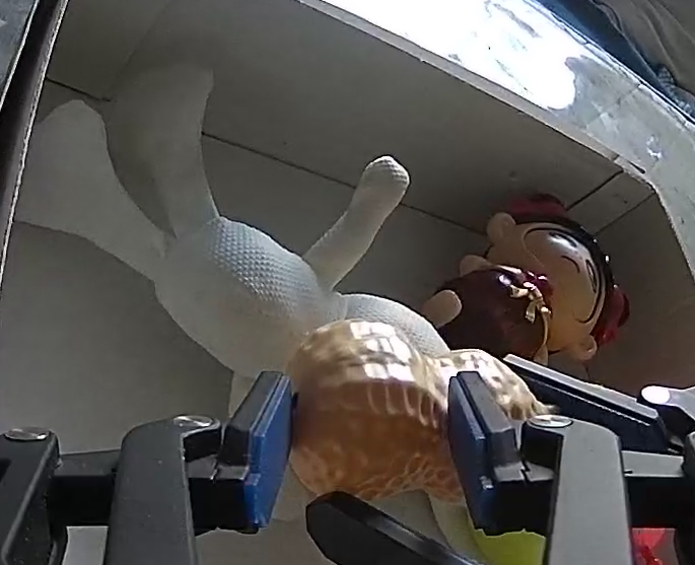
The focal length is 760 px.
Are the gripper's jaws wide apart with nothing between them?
No, they're around an object

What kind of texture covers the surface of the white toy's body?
Small raised bumps

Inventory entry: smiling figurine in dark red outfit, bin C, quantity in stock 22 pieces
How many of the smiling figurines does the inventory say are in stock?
22 pieces

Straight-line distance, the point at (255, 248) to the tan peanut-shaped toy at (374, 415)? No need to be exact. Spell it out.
Seven centimetres

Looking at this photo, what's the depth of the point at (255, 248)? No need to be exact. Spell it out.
Twenty centimetres

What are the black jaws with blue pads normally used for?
They are used to grip and pick up objects.

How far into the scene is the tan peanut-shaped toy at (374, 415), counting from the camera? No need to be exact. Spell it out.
Fifteen centimetres

